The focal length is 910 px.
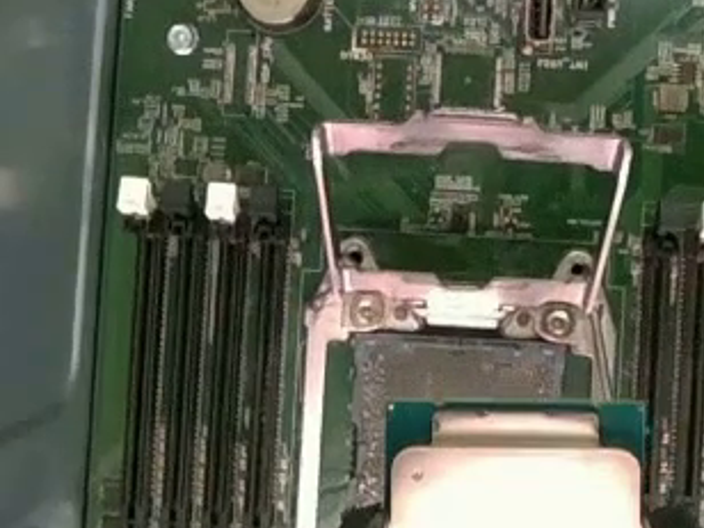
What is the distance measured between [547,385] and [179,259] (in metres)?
0.095

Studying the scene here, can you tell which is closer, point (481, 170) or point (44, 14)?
point (44, 14)

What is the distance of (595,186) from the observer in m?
0.216

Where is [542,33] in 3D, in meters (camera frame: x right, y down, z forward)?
(0.045, -0.055, 0.208)

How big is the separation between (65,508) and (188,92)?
4.14 inches

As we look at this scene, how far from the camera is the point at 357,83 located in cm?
22.6

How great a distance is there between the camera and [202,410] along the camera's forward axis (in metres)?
0.234

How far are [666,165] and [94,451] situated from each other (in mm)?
158

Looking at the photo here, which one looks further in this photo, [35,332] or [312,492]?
[312,492]

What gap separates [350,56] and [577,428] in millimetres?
113

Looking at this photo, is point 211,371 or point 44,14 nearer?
point 44,14

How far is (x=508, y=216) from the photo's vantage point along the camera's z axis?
223 millimetres

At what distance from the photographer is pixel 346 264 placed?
8.94 inches

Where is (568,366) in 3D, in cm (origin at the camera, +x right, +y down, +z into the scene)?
(5.3, 2.5, 22.1)

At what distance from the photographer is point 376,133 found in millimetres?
171

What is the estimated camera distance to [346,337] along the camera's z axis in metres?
0.227

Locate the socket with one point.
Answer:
[442, 392]

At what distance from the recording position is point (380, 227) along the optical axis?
0.227 meters
